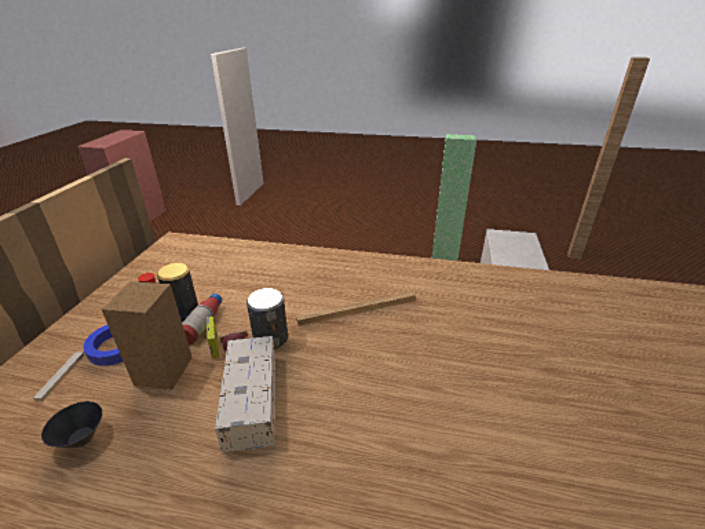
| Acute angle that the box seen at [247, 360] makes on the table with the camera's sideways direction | 81° |
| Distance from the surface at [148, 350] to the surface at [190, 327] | 0.139 m |
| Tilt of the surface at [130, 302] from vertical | 90° |
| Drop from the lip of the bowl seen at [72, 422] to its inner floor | 0.036 m |
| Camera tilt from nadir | 58° |
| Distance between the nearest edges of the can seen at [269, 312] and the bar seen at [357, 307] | 0.032 m |
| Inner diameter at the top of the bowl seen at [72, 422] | 0.083 m |
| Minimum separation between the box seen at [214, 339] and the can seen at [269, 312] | 0.071 m |
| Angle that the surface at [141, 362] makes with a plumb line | 0° |
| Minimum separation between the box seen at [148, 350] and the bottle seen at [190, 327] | 0.032 m |
